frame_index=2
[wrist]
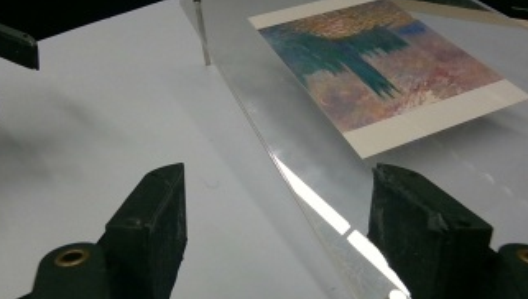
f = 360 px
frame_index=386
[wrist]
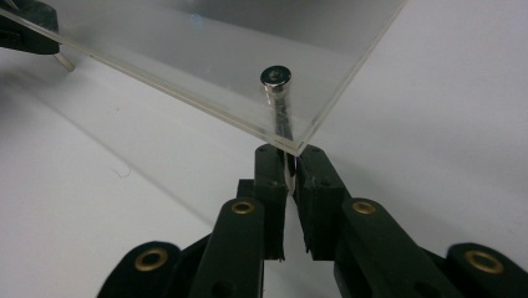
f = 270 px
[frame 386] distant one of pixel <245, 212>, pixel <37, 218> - pixel <37, 218>
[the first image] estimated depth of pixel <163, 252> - 0.077 meters
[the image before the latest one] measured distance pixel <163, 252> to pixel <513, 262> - 0.069 meters
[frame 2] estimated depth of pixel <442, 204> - 0.078 meters
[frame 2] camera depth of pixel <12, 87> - 0.393 meters
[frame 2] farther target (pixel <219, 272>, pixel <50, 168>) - pixel <50, 168>
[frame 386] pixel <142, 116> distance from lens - 0.176 meters
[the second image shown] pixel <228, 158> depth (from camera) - 0.144 meters
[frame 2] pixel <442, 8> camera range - 0.341 meters
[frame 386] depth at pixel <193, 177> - 0.144 meters
